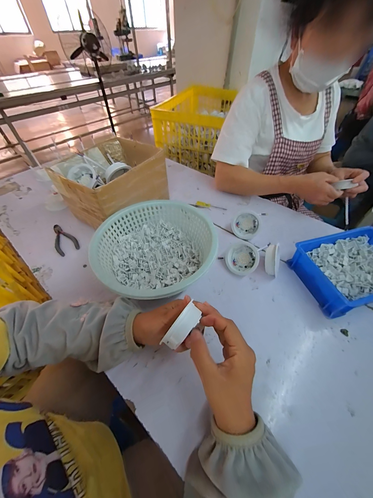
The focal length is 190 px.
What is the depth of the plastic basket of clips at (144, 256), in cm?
40.9
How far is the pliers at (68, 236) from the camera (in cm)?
50.3
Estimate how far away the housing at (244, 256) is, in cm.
42.3
